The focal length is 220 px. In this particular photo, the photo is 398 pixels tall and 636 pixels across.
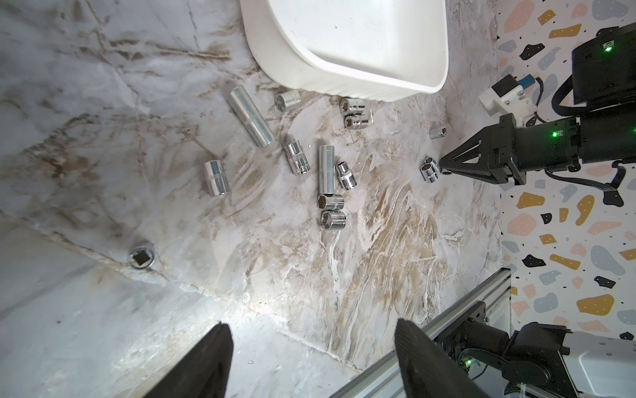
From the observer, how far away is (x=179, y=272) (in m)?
0.168

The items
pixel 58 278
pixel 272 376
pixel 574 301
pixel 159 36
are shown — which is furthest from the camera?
pixel 574 301

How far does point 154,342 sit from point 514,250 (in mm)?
784

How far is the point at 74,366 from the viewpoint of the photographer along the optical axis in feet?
0.447

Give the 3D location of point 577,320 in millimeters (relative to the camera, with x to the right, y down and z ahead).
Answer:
(628, 251, 530)

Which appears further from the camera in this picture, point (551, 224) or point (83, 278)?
point (551, 224)

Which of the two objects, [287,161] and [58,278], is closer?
[58,278]

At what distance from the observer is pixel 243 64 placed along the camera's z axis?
19.4 cm

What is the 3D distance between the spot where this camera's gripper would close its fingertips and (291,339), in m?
0.149

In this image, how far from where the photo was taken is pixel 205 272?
17.8cm

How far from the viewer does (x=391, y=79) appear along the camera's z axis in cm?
20.4

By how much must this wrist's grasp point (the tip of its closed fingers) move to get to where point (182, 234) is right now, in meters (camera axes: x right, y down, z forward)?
(-0.100, -0.031, 0.073)

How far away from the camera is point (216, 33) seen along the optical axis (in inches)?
7.15

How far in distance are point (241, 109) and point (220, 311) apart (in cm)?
15.5

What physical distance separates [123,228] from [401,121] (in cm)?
33.4

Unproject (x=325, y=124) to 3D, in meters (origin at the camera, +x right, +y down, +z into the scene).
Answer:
(0.012, -0.085, 0.246)

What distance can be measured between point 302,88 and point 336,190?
105mm

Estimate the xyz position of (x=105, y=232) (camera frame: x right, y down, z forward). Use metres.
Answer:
(-0.135, 0.015, 0.144)

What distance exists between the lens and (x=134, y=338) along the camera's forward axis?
6.03 inches

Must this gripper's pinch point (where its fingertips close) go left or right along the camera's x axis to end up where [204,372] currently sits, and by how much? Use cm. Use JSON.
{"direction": "left", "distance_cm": 3.6}

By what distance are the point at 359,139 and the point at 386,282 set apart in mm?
183

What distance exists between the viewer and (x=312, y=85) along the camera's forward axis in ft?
0.667

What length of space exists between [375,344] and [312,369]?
10.2cm

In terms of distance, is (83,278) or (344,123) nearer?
(83,278)

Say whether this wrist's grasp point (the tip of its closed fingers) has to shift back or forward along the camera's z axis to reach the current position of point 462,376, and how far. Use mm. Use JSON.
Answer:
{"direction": "back", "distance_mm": 31}

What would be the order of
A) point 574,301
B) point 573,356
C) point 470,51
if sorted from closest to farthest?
point 573,356 → point 470,51 → point 574,301

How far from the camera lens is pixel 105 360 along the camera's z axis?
0.144 meters
